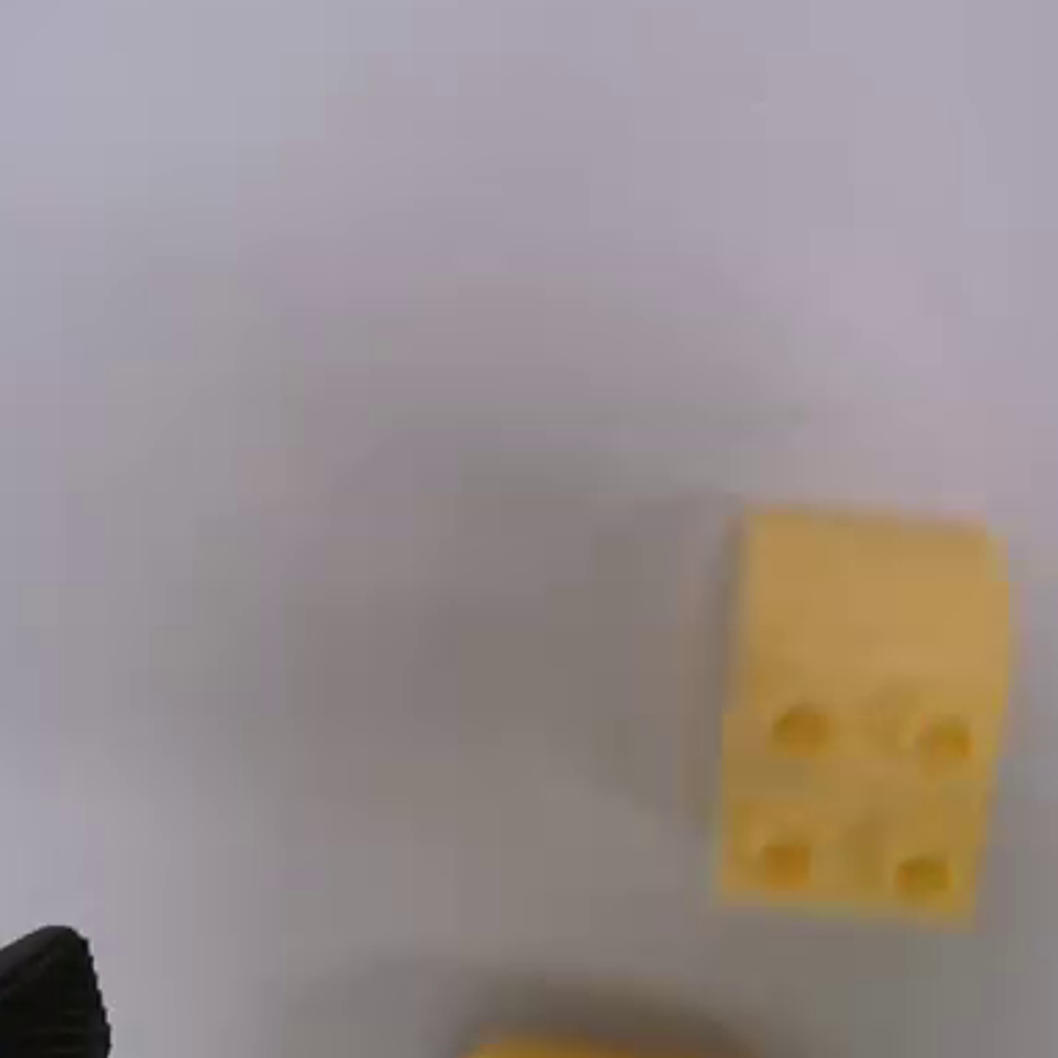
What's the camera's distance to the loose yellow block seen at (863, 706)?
13 cm
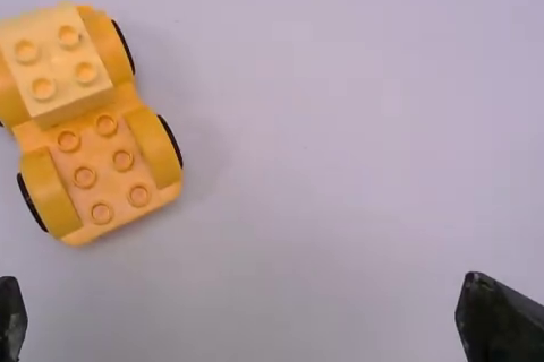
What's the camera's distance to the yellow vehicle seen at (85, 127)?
18 cm
